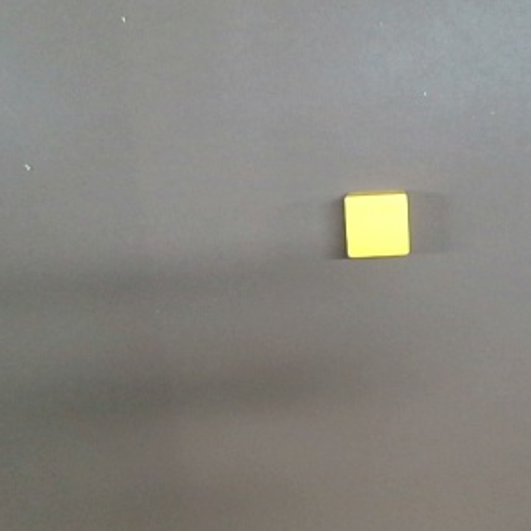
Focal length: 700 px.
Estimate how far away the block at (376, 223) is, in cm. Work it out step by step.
Real size ≈ 5.1 cm
Endpoints: (376, 193), (376, 256)
Size in the image = 256 - 193 = 63 px
Distance = focal length · real size / size in the image = 700 · 5.1 / 63 = 56.7 cm
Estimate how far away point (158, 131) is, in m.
0.594
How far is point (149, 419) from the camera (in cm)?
65.5
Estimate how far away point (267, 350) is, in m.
0.637
